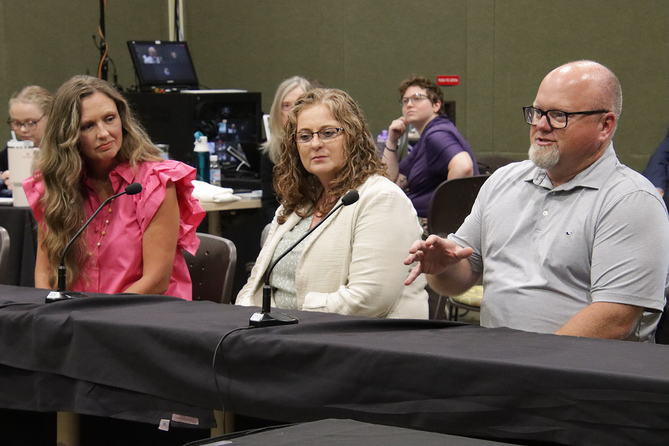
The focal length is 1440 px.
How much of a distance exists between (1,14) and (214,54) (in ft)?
8.93

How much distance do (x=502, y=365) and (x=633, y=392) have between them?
0.22 meters

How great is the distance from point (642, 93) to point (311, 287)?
6.32 metres

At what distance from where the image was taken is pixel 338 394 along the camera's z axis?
239 cm

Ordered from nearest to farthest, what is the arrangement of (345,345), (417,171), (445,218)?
(345,345) < (445,218) < (417,171)

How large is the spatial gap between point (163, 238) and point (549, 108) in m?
1.43

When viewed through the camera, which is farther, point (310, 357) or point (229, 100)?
point (229, 100)

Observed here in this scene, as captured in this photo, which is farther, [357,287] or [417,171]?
[417,171]

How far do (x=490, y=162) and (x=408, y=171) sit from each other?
1757 millimetres

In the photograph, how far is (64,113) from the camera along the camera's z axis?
465 centimetres

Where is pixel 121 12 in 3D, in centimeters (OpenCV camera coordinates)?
(-198, -195, 1337)

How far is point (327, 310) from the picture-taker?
4.18 meters

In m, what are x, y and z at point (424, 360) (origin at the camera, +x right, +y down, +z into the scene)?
(0.14, 0.22, 2.29)

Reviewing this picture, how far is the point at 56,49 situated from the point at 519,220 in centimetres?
924

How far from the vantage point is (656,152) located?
7.76 m

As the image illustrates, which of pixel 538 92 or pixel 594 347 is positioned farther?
pixel 538 92

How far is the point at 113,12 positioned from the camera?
13.3 metres

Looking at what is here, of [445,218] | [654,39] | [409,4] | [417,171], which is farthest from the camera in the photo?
[409,4]

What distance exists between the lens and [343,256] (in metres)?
4.32

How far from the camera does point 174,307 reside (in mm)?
3156

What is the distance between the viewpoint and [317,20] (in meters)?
12.8

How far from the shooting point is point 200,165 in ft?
30.2

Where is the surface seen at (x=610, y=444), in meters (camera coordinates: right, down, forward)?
(0.39, 0.32, 2.06)
